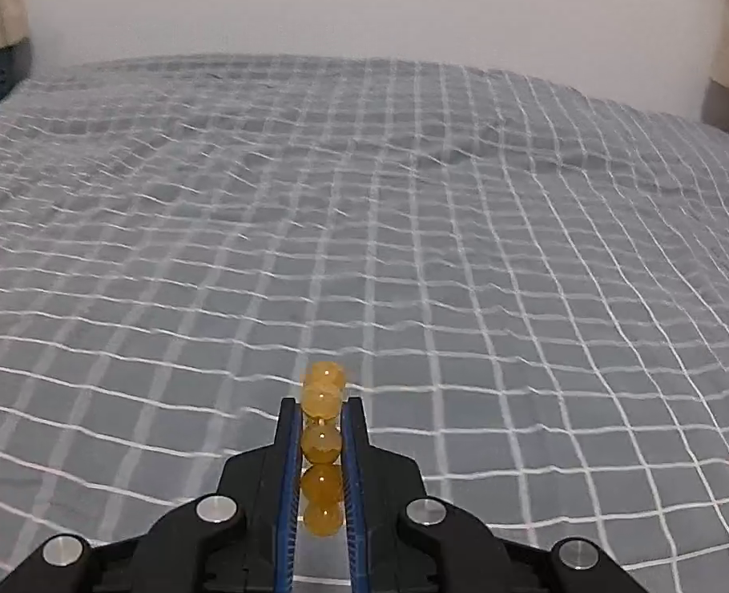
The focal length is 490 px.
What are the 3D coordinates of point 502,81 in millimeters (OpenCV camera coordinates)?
(292, -442, 927)

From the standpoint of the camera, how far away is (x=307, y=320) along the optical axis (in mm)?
403

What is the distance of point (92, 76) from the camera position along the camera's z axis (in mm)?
920

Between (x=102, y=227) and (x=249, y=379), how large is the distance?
1.031 ft

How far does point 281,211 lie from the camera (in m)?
0.573

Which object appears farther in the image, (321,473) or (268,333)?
(268,333)

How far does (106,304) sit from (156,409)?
0.461ft

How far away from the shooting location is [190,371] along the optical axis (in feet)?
1.100

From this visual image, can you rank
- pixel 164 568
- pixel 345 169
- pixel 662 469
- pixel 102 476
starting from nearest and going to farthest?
1. pixel 164 568
2. pixel 102 476
3. pixel 662 469
4. pixel 345 169

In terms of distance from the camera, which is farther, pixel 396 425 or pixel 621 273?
pixel 621 273

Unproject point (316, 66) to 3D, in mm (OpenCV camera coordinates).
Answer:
(-93, -479, 947)

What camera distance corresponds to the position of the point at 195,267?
456mm

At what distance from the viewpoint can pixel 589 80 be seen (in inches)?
38.47

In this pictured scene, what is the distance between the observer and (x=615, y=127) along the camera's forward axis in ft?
2.807

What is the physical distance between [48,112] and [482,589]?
3.481 ft

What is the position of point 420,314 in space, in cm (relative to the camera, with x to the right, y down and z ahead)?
(4.8, 1.5, 42.2)

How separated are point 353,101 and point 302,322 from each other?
22.90 inches

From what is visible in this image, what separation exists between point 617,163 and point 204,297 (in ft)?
2.357

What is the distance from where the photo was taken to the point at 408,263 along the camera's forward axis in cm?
49.4

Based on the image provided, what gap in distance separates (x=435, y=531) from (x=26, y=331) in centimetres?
39.9

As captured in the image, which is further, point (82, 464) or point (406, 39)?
point (406, 39)

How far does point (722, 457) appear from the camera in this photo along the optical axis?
28.8 centimetres

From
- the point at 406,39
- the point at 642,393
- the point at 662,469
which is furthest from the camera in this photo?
the point at 406,39
